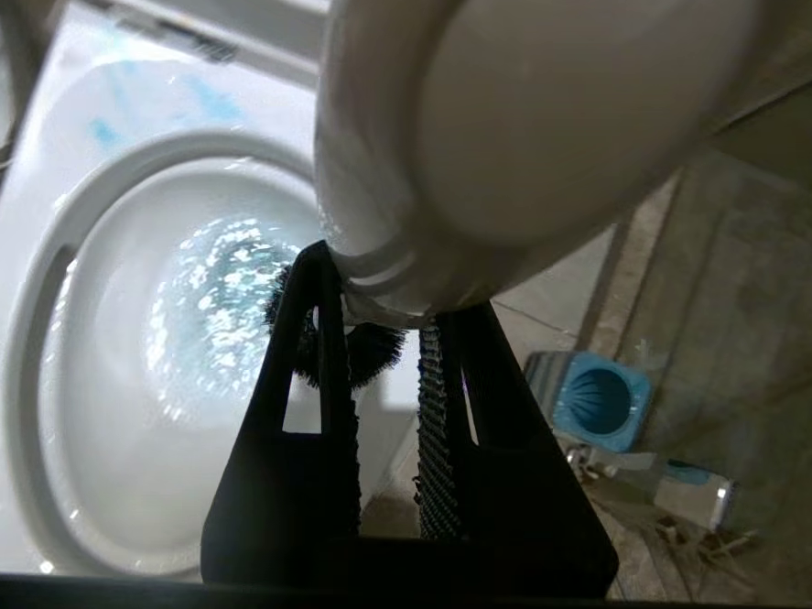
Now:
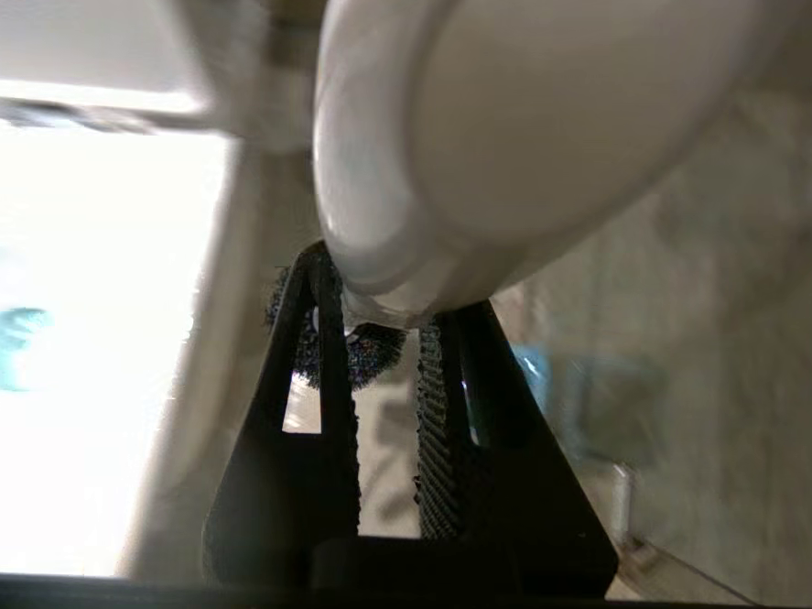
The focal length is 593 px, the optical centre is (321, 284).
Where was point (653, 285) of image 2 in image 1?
[724, 346]
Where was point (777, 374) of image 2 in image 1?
[806, 443]
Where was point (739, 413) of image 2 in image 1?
[767, 467]
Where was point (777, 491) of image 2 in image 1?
[782, 537]
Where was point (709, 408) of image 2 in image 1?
[744, 458]
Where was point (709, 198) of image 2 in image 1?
[788, 285]
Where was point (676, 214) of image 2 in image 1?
[758, 292]
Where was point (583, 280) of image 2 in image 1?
[669, 328]
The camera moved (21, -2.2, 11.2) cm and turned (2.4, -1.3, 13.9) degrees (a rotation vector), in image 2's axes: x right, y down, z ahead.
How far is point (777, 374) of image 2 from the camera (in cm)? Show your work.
Same point in image 1: (806, 443)
Lens distortion: too large to triangulate
Depth ≈ 72.9 cm
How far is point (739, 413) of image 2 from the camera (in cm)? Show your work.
Same point in image 1: (767, 467)
Lens distortion: too large to triangulate
Depth ≈ 72.3 cm
